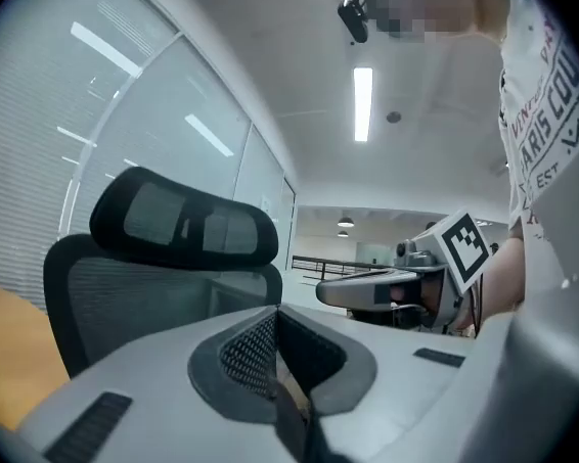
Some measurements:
Query: Need the closer of point [288, 127] and point [176, 109] to the camera.
Result: point [176, 109]
Query: Can you tell me whether point [224, 193] or point [365, 150] is closer to the camera?
Result: point [224, 193]
Query: Find out if point [345, 154] is farther than 16 feet from the camera
Result: nope
Query: Kindly provide the distance between point [176, 109] and point [345, 154].
Result: approximately 9.9 feet
Query: Estimate, in the real 3D scene, the distance from point [288, 127] to point [398, 156].
Result: approximately 7.5 feet
